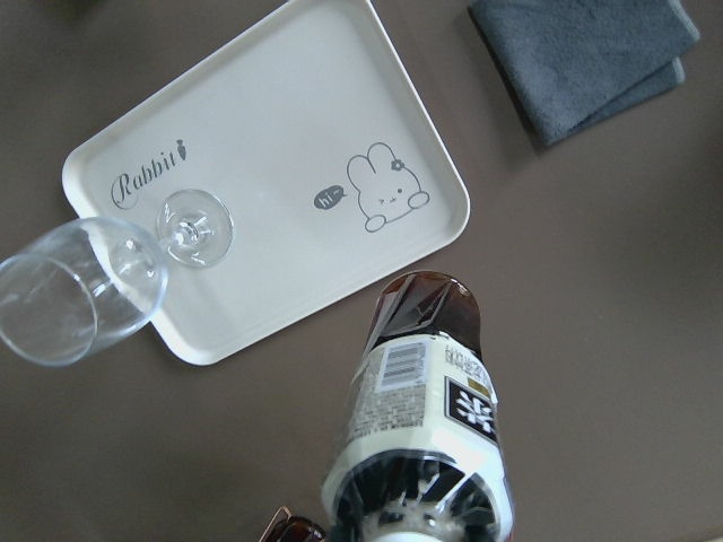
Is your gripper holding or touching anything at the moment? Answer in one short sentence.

I can't tell, because no gripper fingers are clearly visible in the view.

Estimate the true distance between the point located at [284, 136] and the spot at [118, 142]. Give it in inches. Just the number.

5.8

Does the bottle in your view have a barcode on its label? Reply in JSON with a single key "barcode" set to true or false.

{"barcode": true}

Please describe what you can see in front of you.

A white tray with a cartoon rabbit drawing rests on a brown surface, with a clear stemmed glass standing on its left part. A folded dark grey cloth lies at the upper right. A dark brown bottle with a pale label is in the lower middle, with part of another shiny brown object at the bottom edge.

